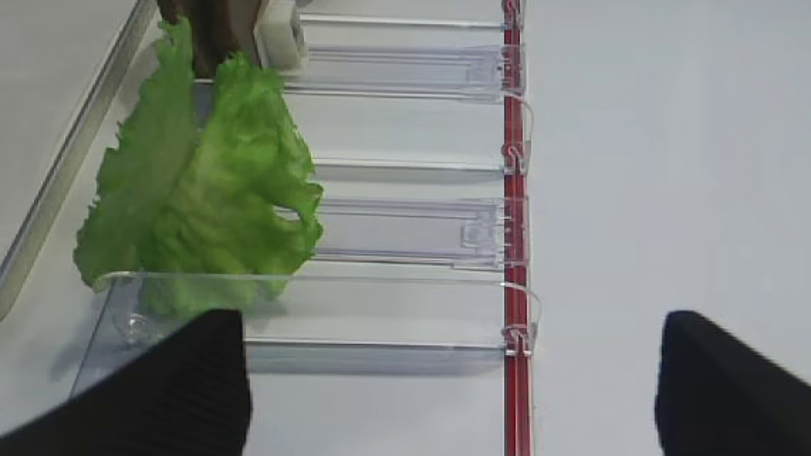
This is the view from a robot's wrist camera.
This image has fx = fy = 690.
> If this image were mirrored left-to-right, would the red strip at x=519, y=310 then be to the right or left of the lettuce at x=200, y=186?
left
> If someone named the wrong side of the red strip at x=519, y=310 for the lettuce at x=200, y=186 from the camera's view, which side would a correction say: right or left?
left
